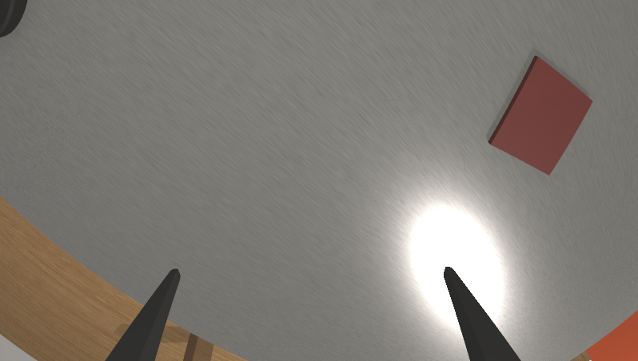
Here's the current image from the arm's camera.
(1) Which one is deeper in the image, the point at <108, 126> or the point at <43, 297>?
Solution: point at <43, 297>
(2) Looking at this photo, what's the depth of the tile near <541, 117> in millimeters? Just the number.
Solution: 249
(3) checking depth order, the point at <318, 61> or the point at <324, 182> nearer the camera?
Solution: point at <318, 61>
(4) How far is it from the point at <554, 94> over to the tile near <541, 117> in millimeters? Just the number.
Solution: 24
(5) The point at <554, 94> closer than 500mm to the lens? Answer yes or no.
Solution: yes
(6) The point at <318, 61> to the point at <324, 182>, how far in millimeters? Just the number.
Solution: 102
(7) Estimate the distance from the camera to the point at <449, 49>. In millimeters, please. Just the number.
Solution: 226
